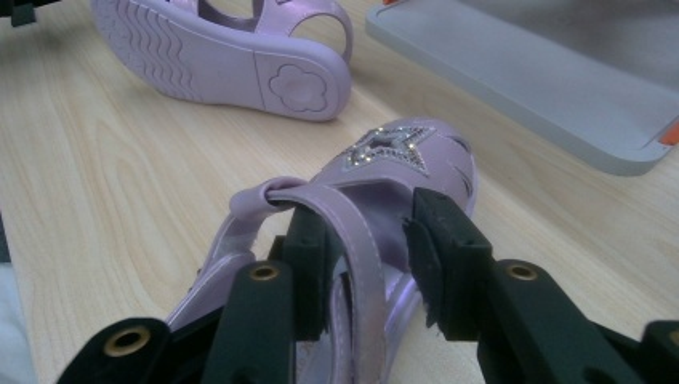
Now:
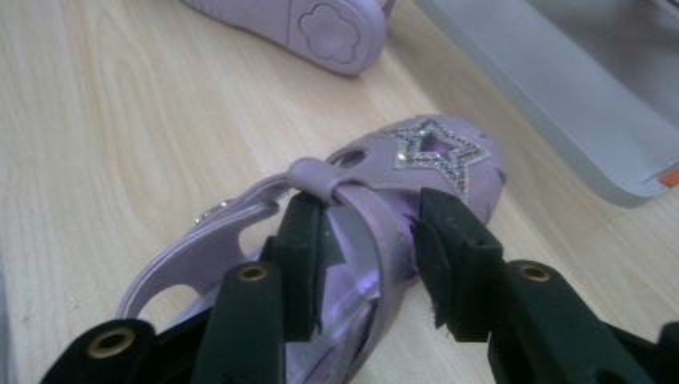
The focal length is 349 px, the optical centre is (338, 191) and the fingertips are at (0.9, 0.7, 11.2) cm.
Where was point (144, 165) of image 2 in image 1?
[153, 250]
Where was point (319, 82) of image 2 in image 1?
[301, 133]
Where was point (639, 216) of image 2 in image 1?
[652, 182]
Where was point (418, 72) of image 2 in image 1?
[393, 101]
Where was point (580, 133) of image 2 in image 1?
[564, 116]
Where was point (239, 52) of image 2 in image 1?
[223, 125]
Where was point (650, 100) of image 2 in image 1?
[629, 67]
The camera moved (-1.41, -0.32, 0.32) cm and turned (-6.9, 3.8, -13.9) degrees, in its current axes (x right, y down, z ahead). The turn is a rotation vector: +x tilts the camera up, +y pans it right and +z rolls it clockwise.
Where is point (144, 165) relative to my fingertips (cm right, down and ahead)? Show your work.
Match in image 1: (153, 250)
Lens distortion: small
With the camera's turn undone = (153, 250) rotated by (6.9, -3.8, 13.9) degrees = (119, 159)
Parallax in x = 119 - 144 = -25 px
Pixels from centre = 119 - 338 = -219 px
Depth = (focal length · move right - pixels from centre · move ahead) / parallax = (349 · (-1.41) - (-219) · 0.32) / (-25) = (-492.09 - (-70.08)) / (-25) = -422.01 / (-25) = 16.9 cm
Right of the camera = (x - centre x) · depth / focal length = (144 - 338) · 16.9 / 349 = -9.4 cm
Down from the camera = (y - centre y) · depth / focal length = (165 - 191) · 16.9 / 349 = -1.3 cm
From the fingertips = (right, down, depth) - fingertips = (-9.4, -1.3, 16.9) - (0.9, 0.7, 11.2) = (-10.3, -2.0, 5.7) cm
If I closed now, would that point be between the fingertips? no
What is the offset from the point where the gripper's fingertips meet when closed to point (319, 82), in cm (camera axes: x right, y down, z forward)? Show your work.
Match in image 1: (301, 133)
Lens distortion: small
With the camera's turn undone = (301, 133) rotated by (6.9, -3.8, 13.9) degrees = (297, 78)
Parallax in x = 297 - 319 = -22 px
Pixels from centre = 297 - 338 = -41 px
Depth = (focal length · move right - pixels from centre · move ahead) / parallax = (349 · (-1.41) - (-41) · 0.32) / (-22) = (-492.09 - (-13.12)) / (-22) = -478.97 / (-22) = 21.8 cm
Right of the camera = (x - centre x) · depth / focal length = (319 - 338) · 21.8 / 349 = -1.2 cm
Down from the camera = (y - centre y) · depth / focal length = (82 - 191) · 21.8 / 349 = -6.8 cm
From the fingertips = (right, down, depth) - fingertips = (-1.2, -6.8, 21.8) - (0.9, 0.7, 11.2) = (-2.1, -7.5, 10.6) cm
If I closed now, would that point be between the fingertips? no
